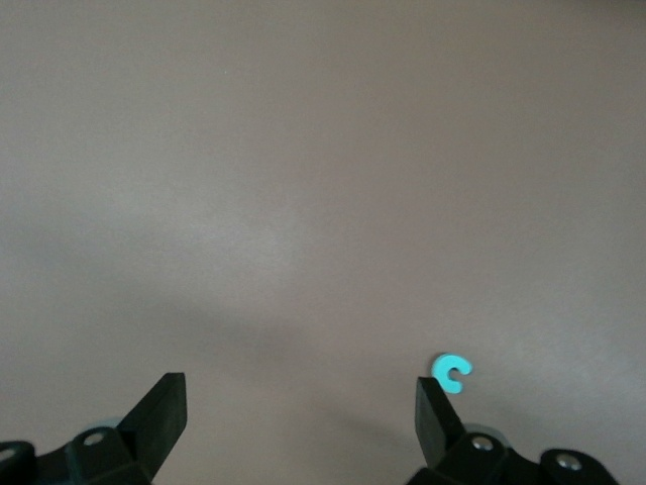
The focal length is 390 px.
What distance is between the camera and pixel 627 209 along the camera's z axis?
0.282 m

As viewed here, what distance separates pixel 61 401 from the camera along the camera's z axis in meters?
0.280

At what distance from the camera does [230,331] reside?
0.283m

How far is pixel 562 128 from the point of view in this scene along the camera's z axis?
29.3 centimetres

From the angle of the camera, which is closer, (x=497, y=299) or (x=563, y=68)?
(x=497, y=299)

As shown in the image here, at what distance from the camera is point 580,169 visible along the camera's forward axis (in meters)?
0.288

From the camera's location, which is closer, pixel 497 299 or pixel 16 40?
pixel 497 299

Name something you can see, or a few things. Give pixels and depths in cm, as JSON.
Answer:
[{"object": "teal C-shaped letter", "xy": [442, 370], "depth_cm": 26.8}]

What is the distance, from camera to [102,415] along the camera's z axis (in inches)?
10.91

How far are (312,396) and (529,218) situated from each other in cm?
20.2

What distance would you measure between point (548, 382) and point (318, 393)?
15.9 centimetres

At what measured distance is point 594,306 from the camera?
0.895 feet

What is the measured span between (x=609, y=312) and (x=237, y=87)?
323 millimetres

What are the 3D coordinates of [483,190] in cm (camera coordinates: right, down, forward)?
(11.7, -4.2, 29.0)

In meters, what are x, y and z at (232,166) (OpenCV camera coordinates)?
(-0.072, -0.062, 0.302)

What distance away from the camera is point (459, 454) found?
0.329 feet

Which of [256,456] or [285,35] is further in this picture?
[285,35]

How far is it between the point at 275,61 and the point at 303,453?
0.296 m
